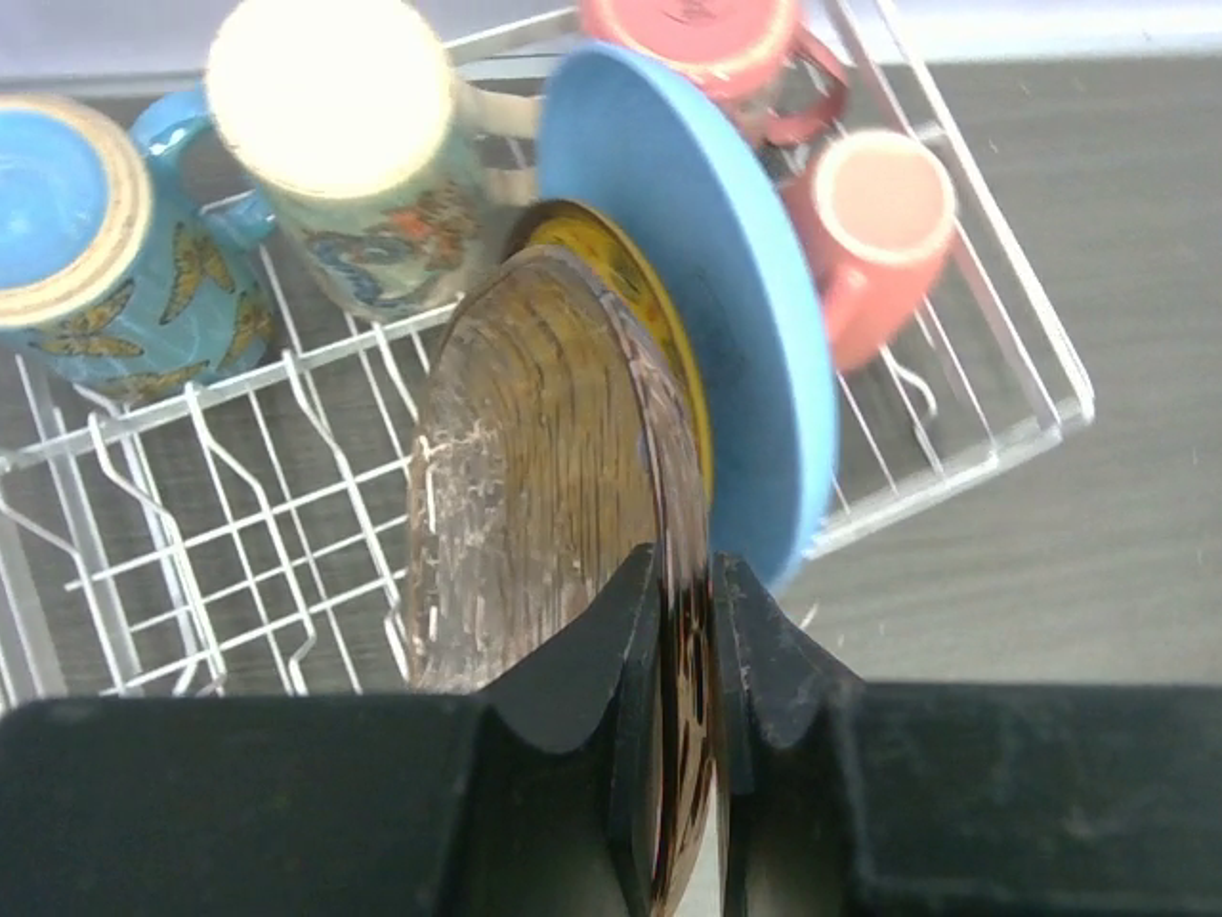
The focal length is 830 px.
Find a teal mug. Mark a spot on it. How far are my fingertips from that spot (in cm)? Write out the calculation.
Where the fingertips would meet: at (681, 562), depth ≈ 14.9 cm
Teal mug: at (60, 249), depth ≈ 26.3 cm
Forward = object depth - fingertip depth = 26.3 - 14.9 = 11.4 cm
Right of the fingertips ≈ -20.3 cm
Down from the fingertips ≈ -8.6 cm
Straight-line distance = √(forward² + right² + down²) = √(11.4² + (-20.3)² + (-8.6)²) = 24.8 cm
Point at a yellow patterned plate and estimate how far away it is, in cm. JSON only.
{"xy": [566, 224], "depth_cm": 30.0}
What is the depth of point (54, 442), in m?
0.330
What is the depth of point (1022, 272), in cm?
33.4
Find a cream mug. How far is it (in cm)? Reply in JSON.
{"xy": [346, 113], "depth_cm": 25.6}
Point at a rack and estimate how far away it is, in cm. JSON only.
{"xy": [172, 539], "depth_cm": 34.8}
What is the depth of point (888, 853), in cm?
3.1
